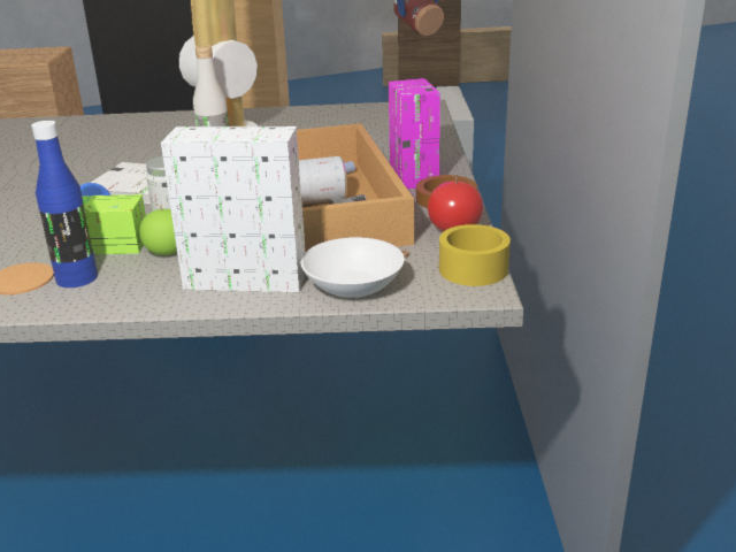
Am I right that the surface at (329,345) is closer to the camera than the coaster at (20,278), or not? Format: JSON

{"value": false}

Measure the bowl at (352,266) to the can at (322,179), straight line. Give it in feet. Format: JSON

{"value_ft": 0.8}

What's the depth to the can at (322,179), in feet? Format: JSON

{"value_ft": 4.4}

